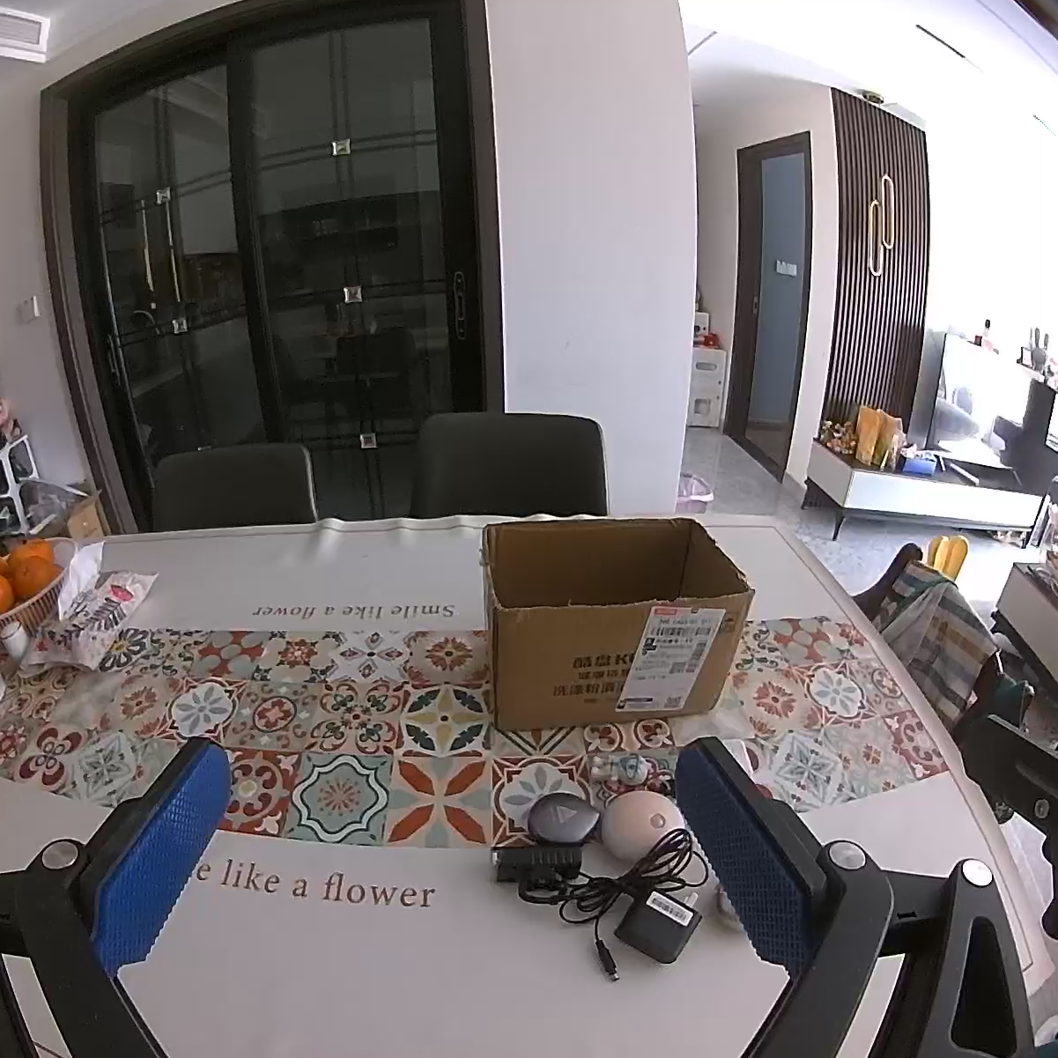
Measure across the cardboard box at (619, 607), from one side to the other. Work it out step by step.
Physical size ≈ 20.6 cm
Edges: (613, 519), (628, 720)
Size in pixels = √((628 − 613)² + (720 − 519)²) = 202 px
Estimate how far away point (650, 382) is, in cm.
153.9
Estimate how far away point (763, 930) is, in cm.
6.5
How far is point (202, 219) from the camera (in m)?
1.370
